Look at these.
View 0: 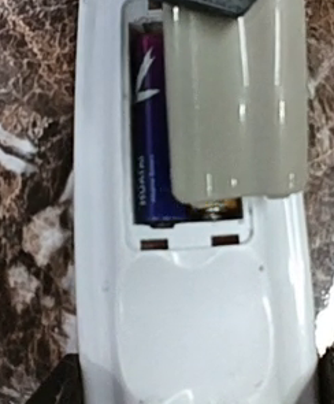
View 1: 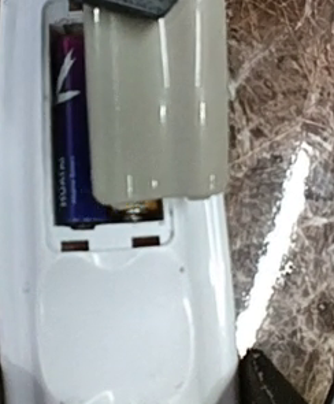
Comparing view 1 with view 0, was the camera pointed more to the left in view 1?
no
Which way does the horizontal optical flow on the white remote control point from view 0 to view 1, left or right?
left
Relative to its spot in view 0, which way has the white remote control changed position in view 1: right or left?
left
